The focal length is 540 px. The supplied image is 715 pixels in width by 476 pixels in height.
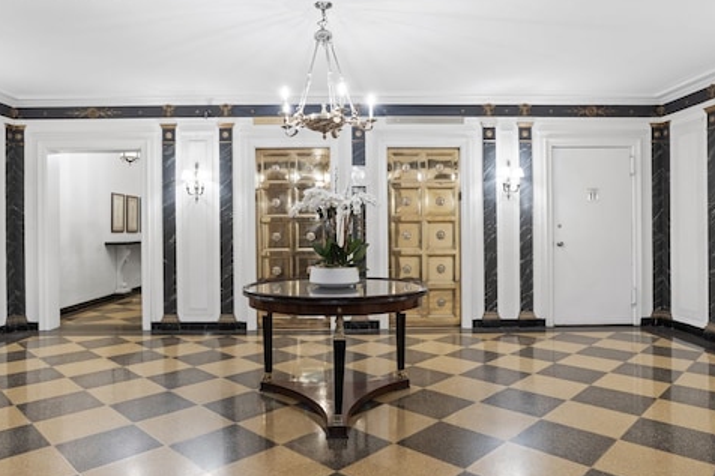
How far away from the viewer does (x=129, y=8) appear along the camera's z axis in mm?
4046

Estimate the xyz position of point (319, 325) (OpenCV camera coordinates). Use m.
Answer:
(-0.50, 1.11, 6.80)

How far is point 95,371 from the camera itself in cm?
460

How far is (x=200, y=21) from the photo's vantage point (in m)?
4.33

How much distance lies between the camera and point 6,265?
632 centimetres

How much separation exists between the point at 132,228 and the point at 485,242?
6783mm

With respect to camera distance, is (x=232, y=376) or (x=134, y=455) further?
(x=232, y=376)

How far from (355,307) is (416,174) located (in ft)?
12.6

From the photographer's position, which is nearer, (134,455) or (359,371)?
(134,455)

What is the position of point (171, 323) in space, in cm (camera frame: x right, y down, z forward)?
(-230, 106, 649)

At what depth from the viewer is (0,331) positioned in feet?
20.4

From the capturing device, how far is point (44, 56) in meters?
4.98

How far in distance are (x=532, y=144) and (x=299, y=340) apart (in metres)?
3.75

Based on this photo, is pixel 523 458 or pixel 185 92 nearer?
pixel 523 458

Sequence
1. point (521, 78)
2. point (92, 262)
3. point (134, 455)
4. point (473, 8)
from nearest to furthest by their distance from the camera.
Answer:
1. point (134, 455)
2. point (473, 8)
3. point (521, 78)
4. point (92, 262)

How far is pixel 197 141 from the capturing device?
657 centimetres

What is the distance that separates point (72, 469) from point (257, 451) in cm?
96

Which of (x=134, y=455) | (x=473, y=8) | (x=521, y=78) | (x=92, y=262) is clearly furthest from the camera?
(x=92, y=262)

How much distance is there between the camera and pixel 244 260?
21.5 ft

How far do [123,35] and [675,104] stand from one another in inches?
244

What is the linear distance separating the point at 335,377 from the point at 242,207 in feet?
12.0

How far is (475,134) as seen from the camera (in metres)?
6.81

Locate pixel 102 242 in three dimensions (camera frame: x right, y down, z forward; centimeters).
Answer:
(-445, 8, 913)
